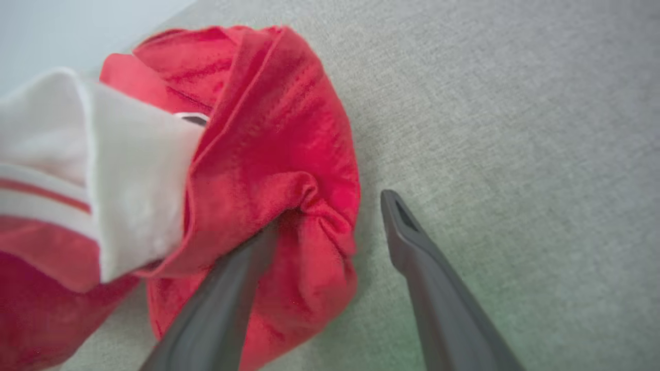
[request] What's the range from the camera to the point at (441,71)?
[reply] Roughly 13.3 cm.
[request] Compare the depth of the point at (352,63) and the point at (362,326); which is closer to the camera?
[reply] The point at (362,326).
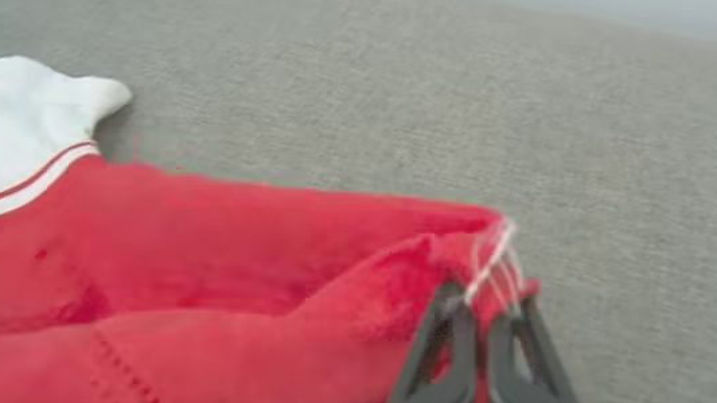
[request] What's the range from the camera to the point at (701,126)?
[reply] Roughly 26.6 cm.
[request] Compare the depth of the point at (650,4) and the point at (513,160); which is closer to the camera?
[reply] The point at (513,160).
